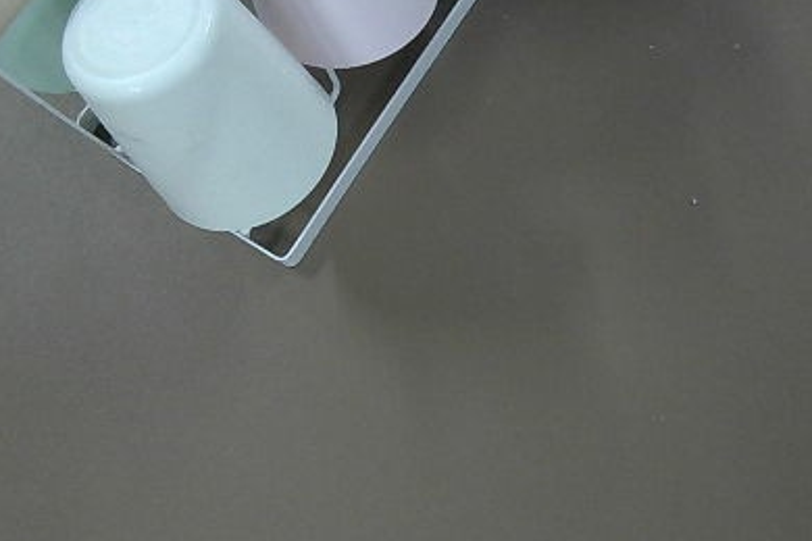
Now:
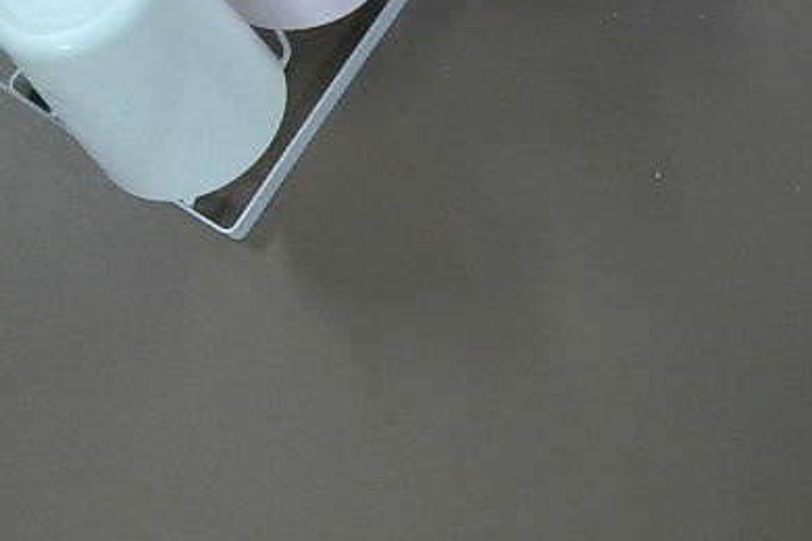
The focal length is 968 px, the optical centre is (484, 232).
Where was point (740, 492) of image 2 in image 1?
[780, 510]
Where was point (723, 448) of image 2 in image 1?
[763, 467]
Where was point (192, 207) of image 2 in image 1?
[248, 236]
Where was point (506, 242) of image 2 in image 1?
[548, 267]
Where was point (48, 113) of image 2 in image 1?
[115, 149]
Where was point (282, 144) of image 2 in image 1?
[332, 176]
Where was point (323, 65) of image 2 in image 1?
[371, 99]
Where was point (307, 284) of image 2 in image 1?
[357, 309]
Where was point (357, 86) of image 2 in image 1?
[403, 119]
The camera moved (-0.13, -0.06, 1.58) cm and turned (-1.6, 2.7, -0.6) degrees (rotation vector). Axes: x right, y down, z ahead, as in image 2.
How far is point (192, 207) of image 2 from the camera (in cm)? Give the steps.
Match in image 1: (248, 236)
Lens distortion: small
Corrected for the turn = (248, 236) rotated by (1.6, -2.7, 0.6) degrees = (199, 206)
Disparity in x = 199 - 192 = 7 px, too small to triangulate
Estimated depth ≈ 43.7 cm
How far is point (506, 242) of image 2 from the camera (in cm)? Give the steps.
Match in image 1: (548, 267)
Lens distortion: small
Corrected for the turn = (548, 267) rotated by (1.6, -2.7, 0.6) degrees = (502, 240)
Disparity in x = 502 - 506 = -4 px, too small to triangulate
Estimated depth ≈ 42.4 cm
